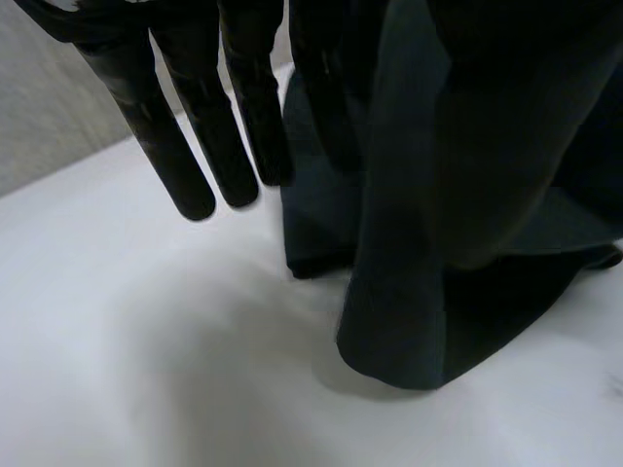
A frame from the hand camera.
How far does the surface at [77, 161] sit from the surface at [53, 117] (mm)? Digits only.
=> 69
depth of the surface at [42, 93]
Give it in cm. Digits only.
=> 52.9
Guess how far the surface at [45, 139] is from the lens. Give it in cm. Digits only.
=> 54.7
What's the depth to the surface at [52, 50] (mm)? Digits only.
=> 523
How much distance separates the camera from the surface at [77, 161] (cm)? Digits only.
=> 58.2
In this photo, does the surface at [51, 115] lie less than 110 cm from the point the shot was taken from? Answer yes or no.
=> Yes
